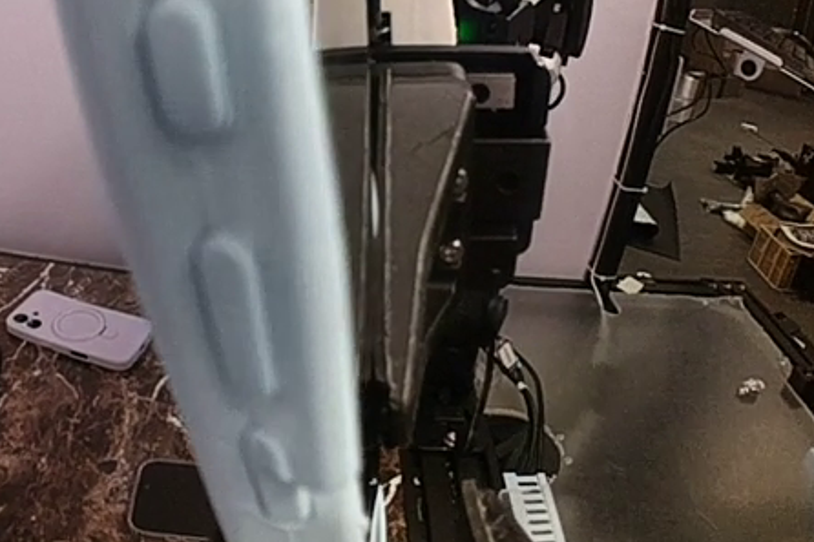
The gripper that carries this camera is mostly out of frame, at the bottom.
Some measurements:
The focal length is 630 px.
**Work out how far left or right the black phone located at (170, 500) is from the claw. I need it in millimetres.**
141 millimetres left

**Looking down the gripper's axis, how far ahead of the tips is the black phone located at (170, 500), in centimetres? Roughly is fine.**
23 centimetres

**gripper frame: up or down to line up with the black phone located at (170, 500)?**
down

